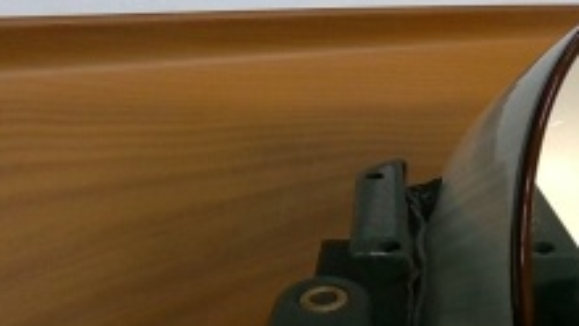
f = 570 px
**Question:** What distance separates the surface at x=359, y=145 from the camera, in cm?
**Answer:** 17.5 centimetres.

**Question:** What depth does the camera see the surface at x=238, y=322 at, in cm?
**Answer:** 14.2 centimetres.

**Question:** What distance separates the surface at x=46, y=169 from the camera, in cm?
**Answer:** 14.8 centimetres.

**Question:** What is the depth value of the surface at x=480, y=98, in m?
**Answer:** 0.197 metres.

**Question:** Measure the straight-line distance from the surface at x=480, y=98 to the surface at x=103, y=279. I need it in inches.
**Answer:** 5.3 inches.

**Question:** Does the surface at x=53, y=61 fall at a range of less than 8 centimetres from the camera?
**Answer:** No.

